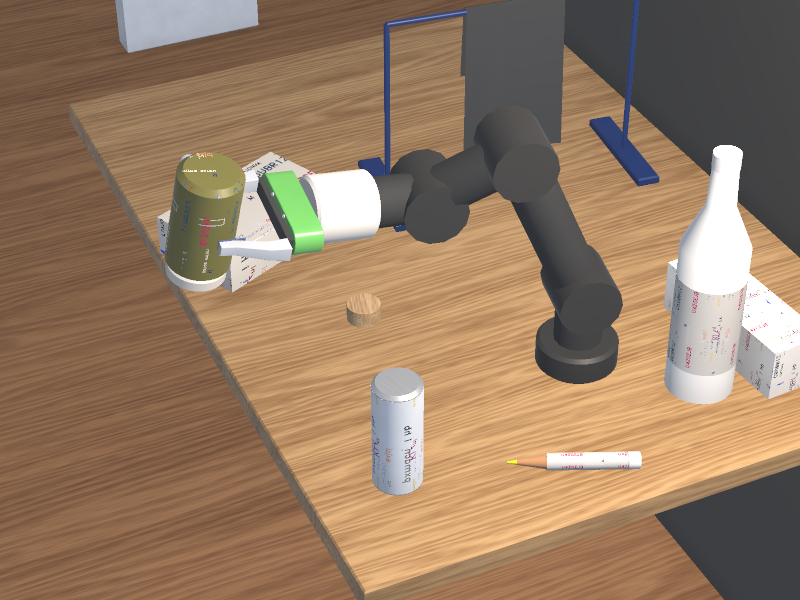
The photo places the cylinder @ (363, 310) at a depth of 2.05 metres.
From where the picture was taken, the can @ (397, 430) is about 1.77 metres away.
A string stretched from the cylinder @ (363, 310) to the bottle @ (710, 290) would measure 0.42 metres.
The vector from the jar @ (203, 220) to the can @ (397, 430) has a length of 0.28 metres.
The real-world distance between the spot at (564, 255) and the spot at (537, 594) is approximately 0.86 metres.
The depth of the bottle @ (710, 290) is 1.85 metres.
